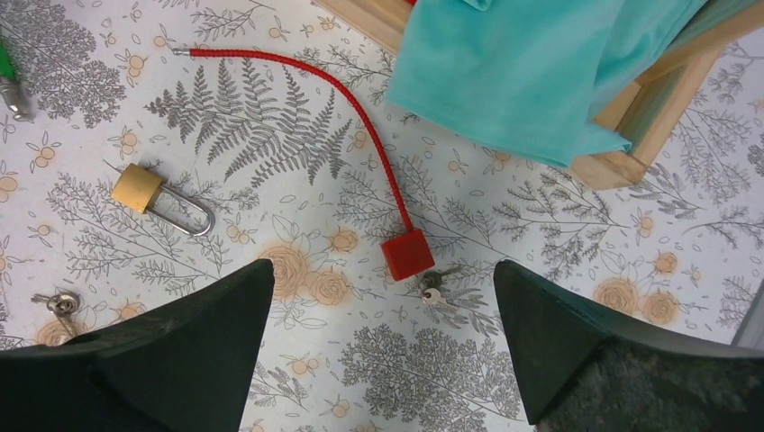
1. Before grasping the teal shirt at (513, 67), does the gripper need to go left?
No.
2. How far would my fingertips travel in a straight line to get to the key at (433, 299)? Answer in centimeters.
roughly 17.4 centimeters
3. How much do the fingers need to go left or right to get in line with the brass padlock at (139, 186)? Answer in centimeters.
18.1 centimeters left or so.
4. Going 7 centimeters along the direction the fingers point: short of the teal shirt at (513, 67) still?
Yes.
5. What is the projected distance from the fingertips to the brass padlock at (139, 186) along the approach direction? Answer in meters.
0.120 meters along the approach axis.
